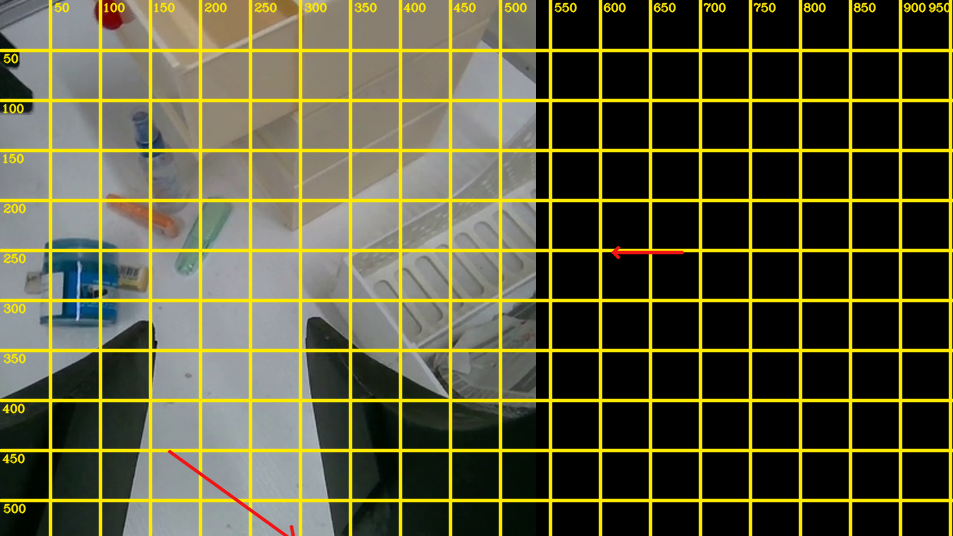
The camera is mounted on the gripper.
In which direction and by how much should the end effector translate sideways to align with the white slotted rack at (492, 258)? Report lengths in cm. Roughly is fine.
24 to the right

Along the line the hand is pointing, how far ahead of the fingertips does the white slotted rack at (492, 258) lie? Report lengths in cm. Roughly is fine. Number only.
19

